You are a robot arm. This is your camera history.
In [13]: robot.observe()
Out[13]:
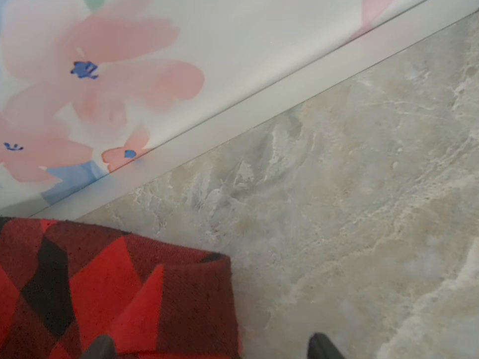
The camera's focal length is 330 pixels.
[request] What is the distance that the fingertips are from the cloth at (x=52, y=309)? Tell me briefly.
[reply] The cloth at (x=52, y=309) sits 3.9 inches from the gripper's fingertips.
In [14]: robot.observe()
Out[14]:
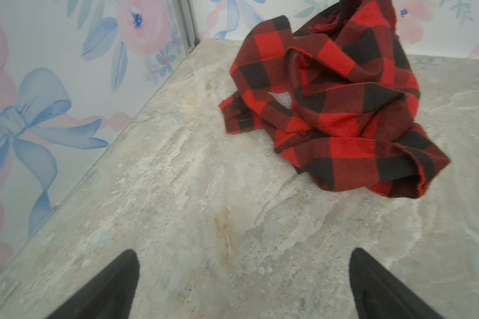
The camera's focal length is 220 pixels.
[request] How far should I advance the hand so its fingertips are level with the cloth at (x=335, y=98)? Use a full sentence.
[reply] The cloth at (x=335, y=98) lies ahead of the gripper tips, along the gripper axis, by 6.3 inches.
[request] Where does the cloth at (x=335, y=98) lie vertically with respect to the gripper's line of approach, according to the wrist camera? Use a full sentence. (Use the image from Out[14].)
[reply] In the end effector frame, the vertical misalignment between the approach axis and the cloth at (x=335, y=98) is 0.7 inches up.
